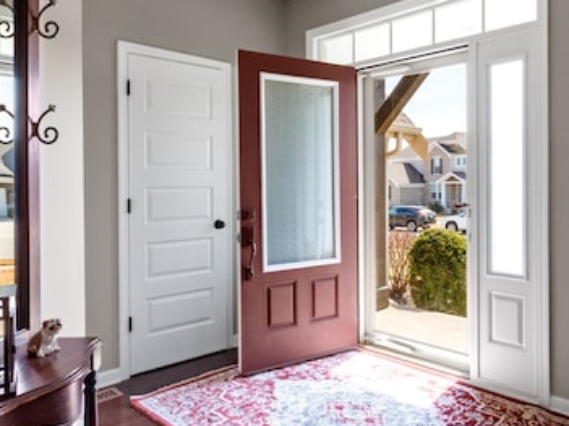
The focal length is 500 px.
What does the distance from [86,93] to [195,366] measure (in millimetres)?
1916

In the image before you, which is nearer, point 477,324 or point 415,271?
point 477,324

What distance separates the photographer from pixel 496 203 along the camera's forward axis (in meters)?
2.88

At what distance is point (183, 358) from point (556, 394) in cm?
237

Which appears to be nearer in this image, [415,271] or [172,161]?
[172,161]

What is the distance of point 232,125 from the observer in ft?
12.3

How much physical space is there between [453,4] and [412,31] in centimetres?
33

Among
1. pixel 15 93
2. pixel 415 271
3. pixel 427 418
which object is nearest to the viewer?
pixel 15 93

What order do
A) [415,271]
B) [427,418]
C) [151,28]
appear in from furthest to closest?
1. [415,271]
2. [151,28]
3. [427,418]

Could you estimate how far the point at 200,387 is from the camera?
3139 millimetres

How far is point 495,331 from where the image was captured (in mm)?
2914

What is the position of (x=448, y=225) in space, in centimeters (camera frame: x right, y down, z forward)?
(137, 10, 408)

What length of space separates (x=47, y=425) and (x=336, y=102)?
9.17 ft

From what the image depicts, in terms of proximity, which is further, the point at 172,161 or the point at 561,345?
the point at 172,161

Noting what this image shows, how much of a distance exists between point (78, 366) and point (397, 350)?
2673 mm

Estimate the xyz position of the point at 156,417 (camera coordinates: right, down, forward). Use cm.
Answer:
(-66, 107, 277)

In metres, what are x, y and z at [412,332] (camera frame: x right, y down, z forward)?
(1.03, 0.95, 3.98)

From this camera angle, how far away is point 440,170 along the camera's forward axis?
393 centimetres

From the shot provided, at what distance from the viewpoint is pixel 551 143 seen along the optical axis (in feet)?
8.47

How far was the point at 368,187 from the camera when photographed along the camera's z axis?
385cm

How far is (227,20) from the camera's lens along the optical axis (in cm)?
377

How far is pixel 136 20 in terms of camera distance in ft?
10.8

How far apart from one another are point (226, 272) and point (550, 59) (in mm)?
2582
